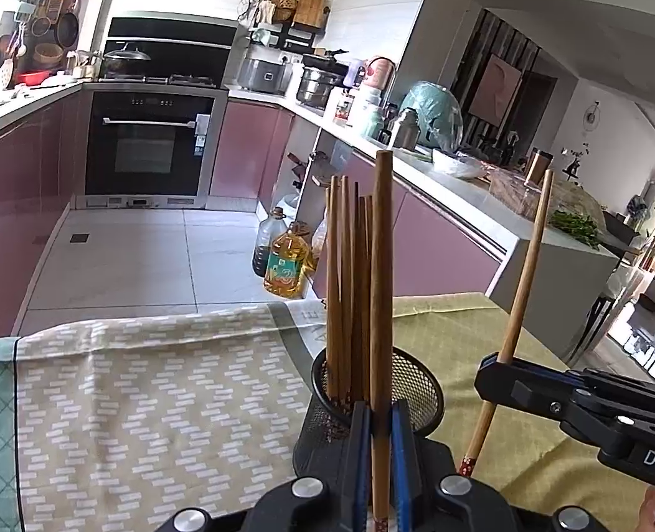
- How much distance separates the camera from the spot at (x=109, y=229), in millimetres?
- Around 1944 millimetres.
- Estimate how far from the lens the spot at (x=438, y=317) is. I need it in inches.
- Around 20.1 inches.
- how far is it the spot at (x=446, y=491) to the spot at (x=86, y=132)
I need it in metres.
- Around 2.434 metres.
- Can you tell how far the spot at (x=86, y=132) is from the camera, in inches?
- Around 71.9 inches.
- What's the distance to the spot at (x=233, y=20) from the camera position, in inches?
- Around 86.7 inches.
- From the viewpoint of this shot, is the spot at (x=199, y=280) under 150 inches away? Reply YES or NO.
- YES.
